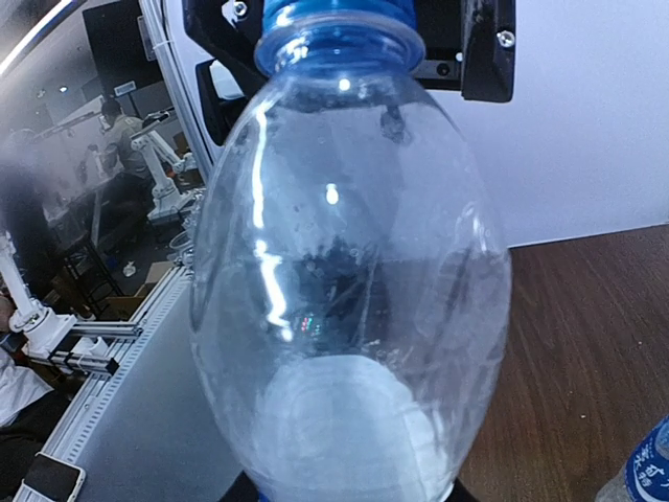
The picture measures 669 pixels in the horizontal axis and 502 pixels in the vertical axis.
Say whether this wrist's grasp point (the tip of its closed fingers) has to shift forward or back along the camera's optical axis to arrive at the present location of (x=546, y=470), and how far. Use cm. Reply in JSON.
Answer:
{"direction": "forward", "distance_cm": 19.1}

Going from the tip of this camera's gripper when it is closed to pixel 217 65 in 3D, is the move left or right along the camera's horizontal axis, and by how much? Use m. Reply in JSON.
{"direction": "left", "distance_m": 0.156}

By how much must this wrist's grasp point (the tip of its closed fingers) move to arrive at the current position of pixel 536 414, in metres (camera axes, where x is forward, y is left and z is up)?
(0.251, -0.231, -0.141)

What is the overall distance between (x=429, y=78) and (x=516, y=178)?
1.780 feet

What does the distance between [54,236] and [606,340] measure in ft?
10.024

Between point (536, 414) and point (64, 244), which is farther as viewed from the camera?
point (64, 244)

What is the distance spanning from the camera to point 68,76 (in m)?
2.548

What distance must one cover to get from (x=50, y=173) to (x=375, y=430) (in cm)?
333.9

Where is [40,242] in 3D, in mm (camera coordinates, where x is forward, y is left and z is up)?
(1918, 2149, 48)

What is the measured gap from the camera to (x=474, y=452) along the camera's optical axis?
33.2 centimetres

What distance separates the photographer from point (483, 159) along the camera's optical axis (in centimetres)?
59.0

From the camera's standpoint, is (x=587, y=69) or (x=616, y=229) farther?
(x=616, y=229)

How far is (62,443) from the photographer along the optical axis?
44.4 cm

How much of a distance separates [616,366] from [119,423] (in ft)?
2.504

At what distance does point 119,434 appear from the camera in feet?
1.490

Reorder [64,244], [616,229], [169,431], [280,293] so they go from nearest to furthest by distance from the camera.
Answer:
[280,293] → [169,431] → [616,229] → [64,244]

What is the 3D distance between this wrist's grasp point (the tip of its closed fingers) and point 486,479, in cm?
32.2

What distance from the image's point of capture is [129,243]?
3116 mm

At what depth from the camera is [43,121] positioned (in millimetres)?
2491

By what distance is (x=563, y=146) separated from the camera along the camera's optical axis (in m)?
0.547

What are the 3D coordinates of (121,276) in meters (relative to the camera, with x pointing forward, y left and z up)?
(2.715, 1.913, -0.245)

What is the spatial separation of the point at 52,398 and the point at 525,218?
1237mm

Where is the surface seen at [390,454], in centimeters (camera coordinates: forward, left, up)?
(5.2, -0.8, -3.4)

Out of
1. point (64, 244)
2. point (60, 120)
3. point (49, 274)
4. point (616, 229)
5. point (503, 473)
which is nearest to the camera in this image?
point (503, 473)

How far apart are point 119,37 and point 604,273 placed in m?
1.054

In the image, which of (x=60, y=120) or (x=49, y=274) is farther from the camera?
(x=60, y=120)

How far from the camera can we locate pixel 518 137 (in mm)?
556
